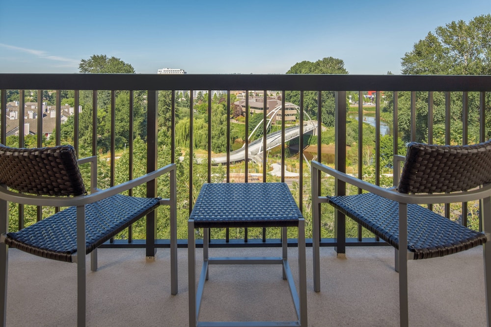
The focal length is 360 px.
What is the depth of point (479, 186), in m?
1.34
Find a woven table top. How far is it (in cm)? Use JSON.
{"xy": [245, 205], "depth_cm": 149.1}
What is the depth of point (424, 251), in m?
1.27
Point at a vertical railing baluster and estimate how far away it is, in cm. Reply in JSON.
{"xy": [151, 167], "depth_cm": 205.9}
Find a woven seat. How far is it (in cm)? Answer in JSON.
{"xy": [417, 225], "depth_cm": 145.9}
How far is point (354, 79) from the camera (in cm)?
196.0
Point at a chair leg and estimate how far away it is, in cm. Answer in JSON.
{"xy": [315, 231], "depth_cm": 176.6}
